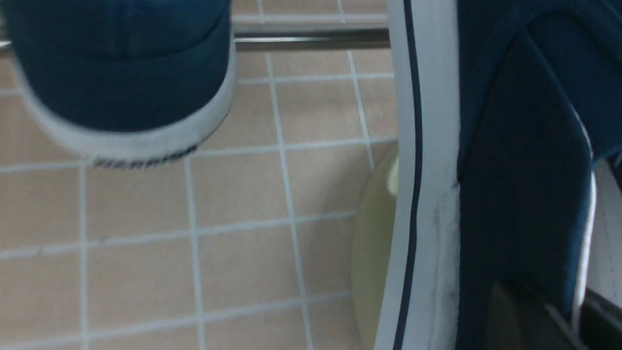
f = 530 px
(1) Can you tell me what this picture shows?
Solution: It is a close-up of navy fabric with white edging hanging near a metal bar in front of a beige tiled wall, with dark gripper tips at the lower right corner.
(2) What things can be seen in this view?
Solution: There is navy and white fabric, a shiny metal bar, a beige tiled wall with pale grout, a rounded cream-coloured object and dark gripper tips.
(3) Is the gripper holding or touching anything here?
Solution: The dark gripper tips at the lower right seem to be at the edge of the navy and white fabric, though it's hard to tell whether they are gripping it.
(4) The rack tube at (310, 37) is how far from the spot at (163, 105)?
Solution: 15.7 cm
